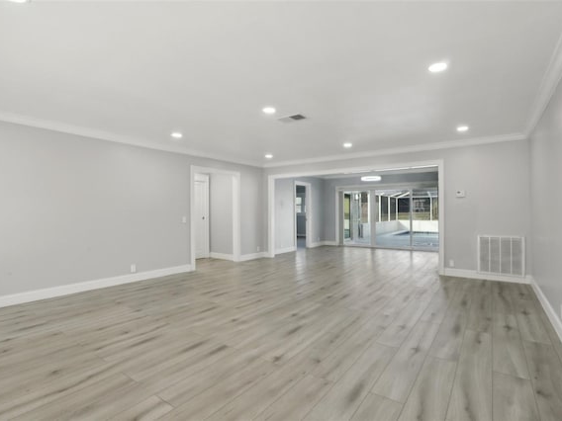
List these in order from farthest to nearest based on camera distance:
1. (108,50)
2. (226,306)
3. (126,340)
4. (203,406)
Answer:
(226,306), (126,340), (108,50), (203,406)

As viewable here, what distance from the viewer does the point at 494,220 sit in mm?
5274

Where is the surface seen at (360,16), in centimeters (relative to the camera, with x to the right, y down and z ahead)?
(55, -134, 204)

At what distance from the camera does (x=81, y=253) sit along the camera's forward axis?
4872 mm

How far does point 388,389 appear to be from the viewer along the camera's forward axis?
6.91 ft

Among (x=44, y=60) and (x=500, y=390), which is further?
(x=44, y=60)

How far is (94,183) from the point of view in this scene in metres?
5.04

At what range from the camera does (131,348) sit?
2.85 meters

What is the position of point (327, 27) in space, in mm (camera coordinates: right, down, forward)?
(339, -1340, 2169)

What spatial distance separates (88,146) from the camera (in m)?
4.99

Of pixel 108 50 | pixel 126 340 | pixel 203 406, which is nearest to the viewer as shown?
pixel 203 406

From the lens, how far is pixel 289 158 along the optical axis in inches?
294

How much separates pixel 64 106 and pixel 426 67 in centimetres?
427

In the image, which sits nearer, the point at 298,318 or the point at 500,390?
the point at 500,390

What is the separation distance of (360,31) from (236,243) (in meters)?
6.19

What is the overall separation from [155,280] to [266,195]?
3827 millimetres

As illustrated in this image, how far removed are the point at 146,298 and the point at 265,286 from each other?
1.85 metres

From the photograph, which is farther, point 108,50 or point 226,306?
point 226,306

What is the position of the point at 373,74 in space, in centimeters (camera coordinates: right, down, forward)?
(91, -133, 290)

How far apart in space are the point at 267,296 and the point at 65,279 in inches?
124

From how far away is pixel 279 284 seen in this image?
5.29 m

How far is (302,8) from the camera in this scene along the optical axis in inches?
77.6

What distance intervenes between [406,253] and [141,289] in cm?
702
